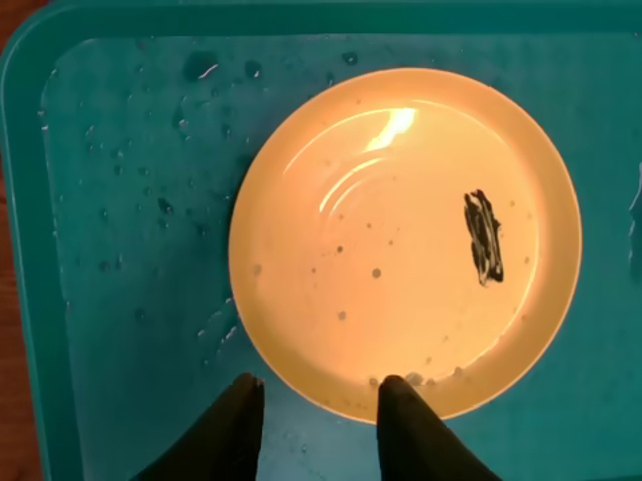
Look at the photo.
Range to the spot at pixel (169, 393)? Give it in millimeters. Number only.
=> 243
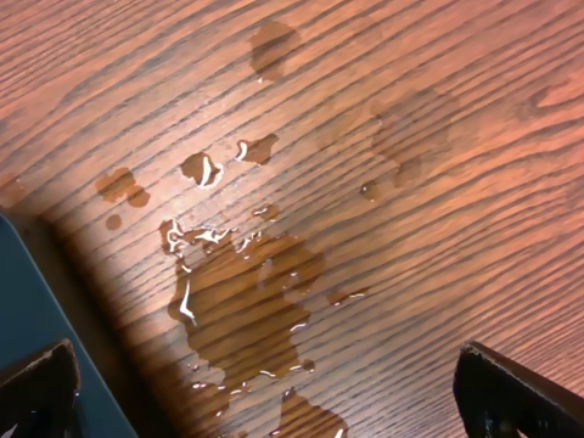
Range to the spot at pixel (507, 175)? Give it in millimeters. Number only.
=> 208
